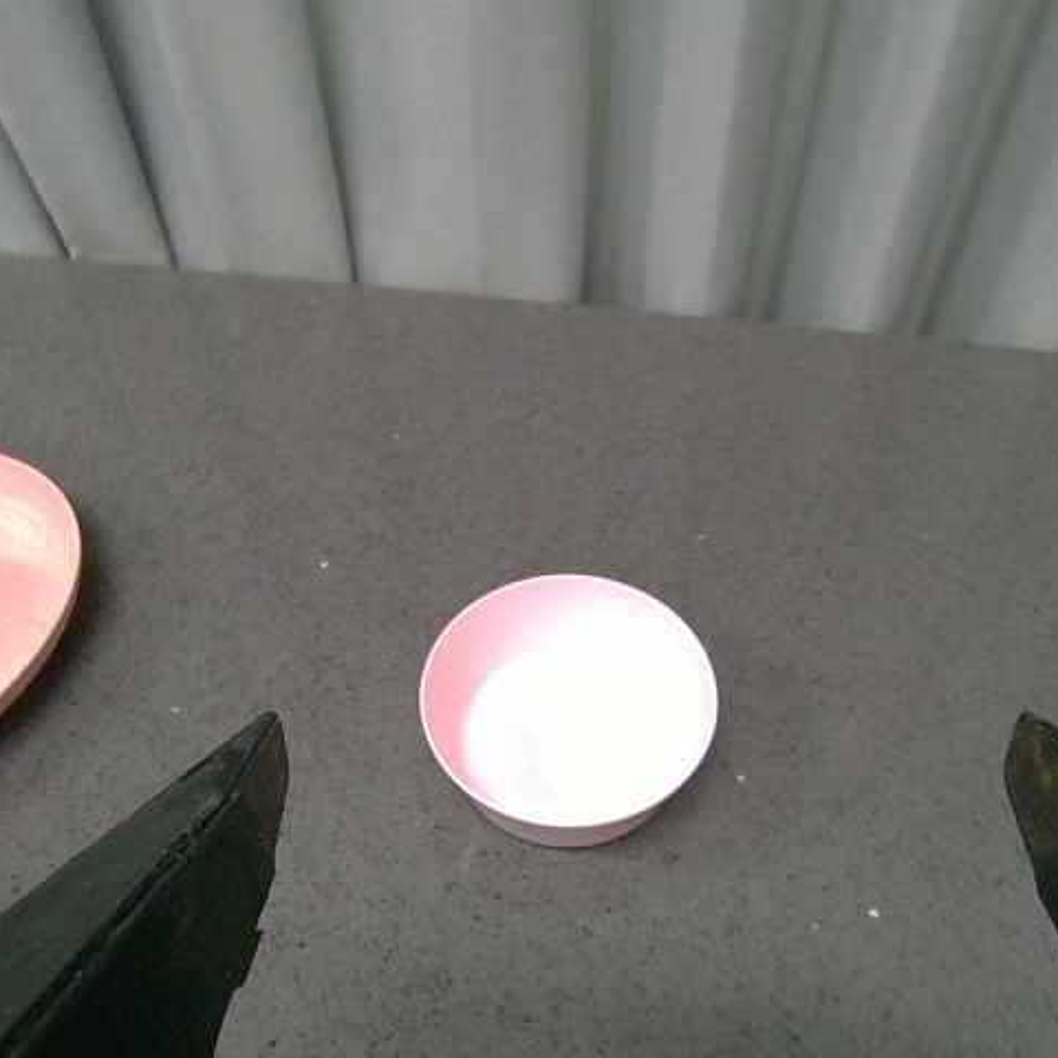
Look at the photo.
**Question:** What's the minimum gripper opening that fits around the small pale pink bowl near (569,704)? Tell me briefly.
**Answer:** The real width of the small pale pink bowl near (569,704) is roughly 11.7cm.

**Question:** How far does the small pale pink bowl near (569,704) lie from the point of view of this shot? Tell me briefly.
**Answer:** The distance between the lens and the small pale pink bowl near (569,704) is 40.0cm.

